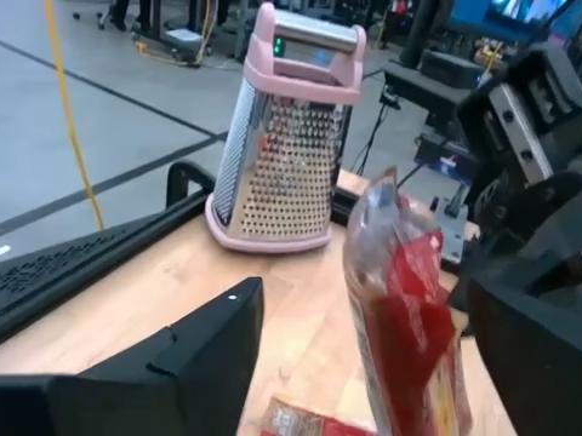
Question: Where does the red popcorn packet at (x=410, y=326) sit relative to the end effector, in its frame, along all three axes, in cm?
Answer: Right: 1.1 cm, then down: 0.3 cm, then back: 1.3 cm.

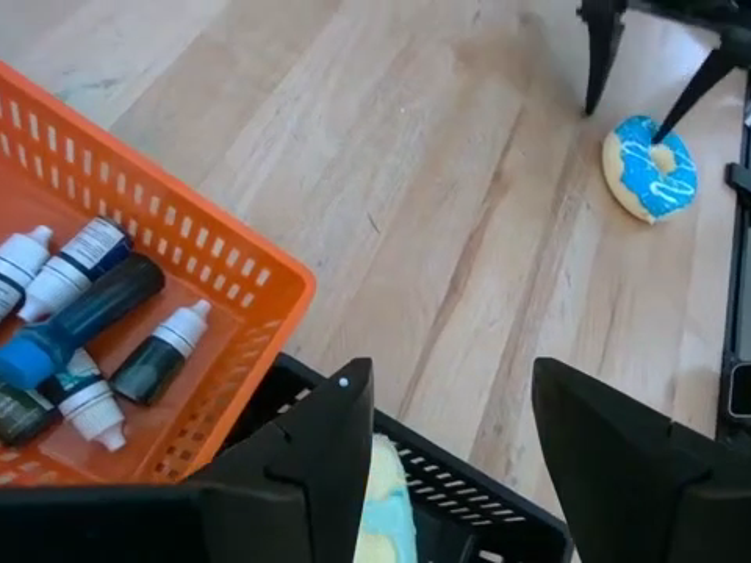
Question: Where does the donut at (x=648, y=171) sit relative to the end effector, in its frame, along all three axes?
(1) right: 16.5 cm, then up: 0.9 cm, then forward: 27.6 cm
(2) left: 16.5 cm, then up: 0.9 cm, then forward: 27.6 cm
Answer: 1

